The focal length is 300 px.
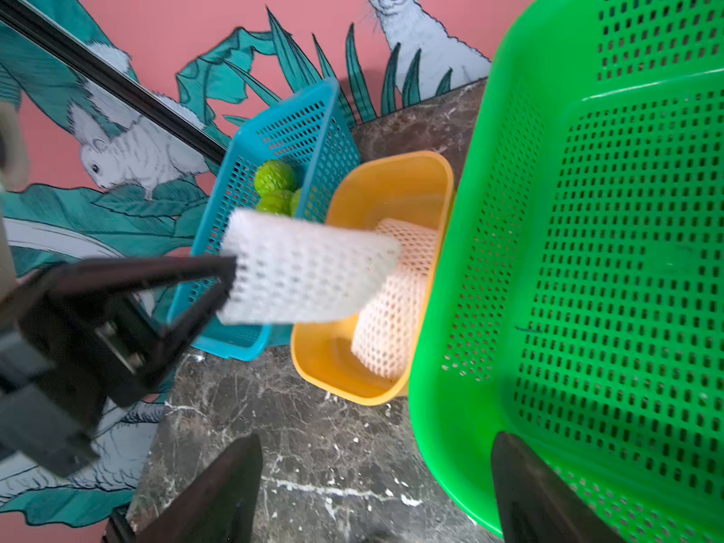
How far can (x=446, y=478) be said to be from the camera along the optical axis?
177 millimetres

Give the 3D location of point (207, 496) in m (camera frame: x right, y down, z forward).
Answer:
(-0.035, 0.048, 0.069)

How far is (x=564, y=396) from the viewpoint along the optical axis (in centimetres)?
23.3

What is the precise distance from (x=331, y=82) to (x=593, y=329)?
388 millimetres

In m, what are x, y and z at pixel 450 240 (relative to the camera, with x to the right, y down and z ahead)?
(0.066, -0.021, 0.225)

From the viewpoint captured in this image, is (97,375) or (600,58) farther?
(600,58)

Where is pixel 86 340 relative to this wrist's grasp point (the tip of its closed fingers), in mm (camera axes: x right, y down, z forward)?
(-129, -24, 48)

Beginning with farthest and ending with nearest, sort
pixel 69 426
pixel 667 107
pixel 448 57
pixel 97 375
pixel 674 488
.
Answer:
pixel 448 57
pixel 667 107
pixel 674 488
pixel 97 375
pixel 69 426

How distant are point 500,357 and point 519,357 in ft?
0.05

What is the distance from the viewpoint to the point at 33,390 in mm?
116

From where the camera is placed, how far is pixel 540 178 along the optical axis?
28.3 centimetres

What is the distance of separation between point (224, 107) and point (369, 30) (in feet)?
1.11

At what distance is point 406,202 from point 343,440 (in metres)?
0.28

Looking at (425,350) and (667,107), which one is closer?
(425,350)

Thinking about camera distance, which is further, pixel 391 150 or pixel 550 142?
pixel 391 150

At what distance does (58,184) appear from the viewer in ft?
1.78

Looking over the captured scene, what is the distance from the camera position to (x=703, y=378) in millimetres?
191

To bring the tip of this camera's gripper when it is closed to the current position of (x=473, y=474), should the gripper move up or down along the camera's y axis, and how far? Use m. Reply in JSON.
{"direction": "down", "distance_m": 0.062}

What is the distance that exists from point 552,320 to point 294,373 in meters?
0.32

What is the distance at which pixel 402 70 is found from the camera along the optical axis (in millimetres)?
443

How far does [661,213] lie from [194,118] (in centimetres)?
76.7

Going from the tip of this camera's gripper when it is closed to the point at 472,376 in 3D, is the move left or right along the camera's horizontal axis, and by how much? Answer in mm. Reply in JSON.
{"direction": "right", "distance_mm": 83}

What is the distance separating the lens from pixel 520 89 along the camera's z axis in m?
0.25

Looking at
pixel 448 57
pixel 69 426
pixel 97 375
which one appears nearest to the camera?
pixel 69 426

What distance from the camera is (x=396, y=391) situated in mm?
249

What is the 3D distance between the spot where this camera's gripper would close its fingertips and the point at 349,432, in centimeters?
27.4

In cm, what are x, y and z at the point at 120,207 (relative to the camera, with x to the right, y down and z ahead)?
(-46.6, -11.4, 60.6)
